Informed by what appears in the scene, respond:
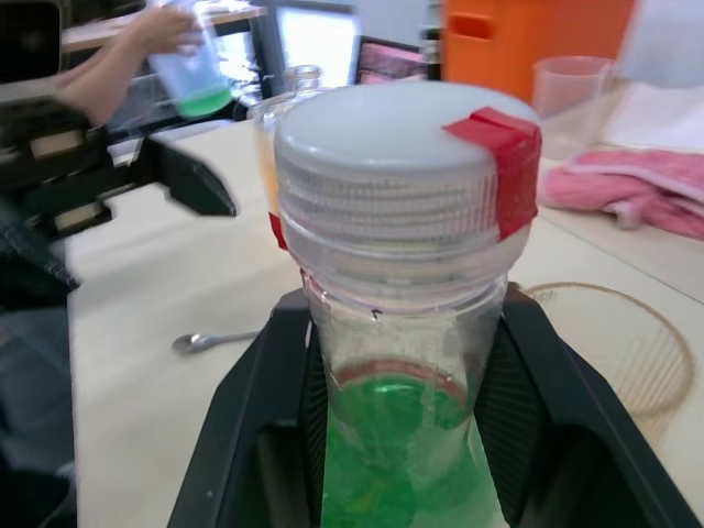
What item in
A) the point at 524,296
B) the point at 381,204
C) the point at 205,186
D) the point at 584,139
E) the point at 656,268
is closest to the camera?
the point at 381,204

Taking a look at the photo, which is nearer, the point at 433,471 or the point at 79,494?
the point at 433,471

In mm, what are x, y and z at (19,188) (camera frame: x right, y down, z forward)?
(-141, -31, 179)

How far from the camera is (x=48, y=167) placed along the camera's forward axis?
0.599 ft

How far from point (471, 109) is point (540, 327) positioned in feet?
0.12

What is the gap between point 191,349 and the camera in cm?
30.1

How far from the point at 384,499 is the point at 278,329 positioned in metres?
0.04

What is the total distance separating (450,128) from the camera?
6.0 cm

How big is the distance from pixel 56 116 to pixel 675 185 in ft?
1.37

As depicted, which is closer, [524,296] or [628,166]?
[524,296]

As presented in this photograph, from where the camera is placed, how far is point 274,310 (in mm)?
73

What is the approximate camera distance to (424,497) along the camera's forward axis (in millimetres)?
85

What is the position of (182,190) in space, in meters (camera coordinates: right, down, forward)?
(-0.081, -0.034, 0.203)

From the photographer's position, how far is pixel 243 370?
6.4 centimetres

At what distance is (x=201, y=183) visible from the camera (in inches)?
7.51

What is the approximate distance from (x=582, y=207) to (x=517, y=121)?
1.219 feet

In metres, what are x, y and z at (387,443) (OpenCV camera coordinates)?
(0.006, 0.033, 0.078)

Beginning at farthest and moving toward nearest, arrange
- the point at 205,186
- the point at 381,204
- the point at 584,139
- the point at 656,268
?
1. the point at 584,139
2. the point at 656,268
3. the point at 205,186
4. the point at 381,204

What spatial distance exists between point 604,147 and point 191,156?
1.593 feet

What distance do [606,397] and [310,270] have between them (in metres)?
0.05

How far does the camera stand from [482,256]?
0.191 ft

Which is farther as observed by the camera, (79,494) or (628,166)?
(628,166)

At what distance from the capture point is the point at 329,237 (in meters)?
0.06
